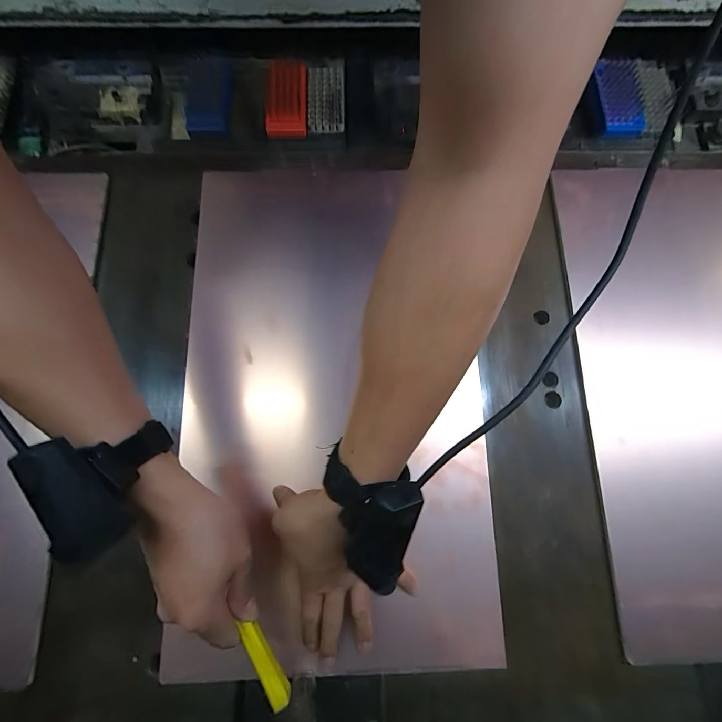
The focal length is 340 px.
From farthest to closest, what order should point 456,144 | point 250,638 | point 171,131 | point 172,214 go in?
1. point 171,131
2. point 172,214
3. point 250,638
4. point 456,144

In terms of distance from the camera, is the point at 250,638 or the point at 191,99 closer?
the point at 250,638

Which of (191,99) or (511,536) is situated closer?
(511,536)

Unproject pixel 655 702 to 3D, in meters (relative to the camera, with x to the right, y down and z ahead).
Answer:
(0.294, 0.341, 0.341)

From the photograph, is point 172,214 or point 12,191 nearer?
point 12,191

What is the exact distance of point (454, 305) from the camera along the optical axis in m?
0.185

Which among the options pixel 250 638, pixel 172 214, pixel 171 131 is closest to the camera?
pixel 250 638

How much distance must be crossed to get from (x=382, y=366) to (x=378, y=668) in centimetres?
33.5

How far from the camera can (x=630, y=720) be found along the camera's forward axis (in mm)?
333

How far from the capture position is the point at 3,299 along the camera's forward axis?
209 mm

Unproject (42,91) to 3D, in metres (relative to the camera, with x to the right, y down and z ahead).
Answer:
(-0.442, -0.373, 0.473)

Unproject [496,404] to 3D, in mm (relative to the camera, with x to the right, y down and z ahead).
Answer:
(162, 52, 408)

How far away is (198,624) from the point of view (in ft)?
0.813

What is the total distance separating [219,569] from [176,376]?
23.4cm

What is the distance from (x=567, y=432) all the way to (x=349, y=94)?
54.7 cm

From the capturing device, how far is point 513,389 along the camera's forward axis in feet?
1.344

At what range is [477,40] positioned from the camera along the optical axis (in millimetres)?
150

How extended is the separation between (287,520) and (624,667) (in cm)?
37.9

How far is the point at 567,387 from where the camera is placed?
0.416 m

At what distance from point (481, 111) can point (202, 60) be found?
1.757 ft

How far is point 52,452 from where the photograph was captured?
0.195m

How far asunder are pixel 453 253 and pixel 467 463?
0.283 metres

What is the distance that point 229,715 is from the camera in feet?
1.126
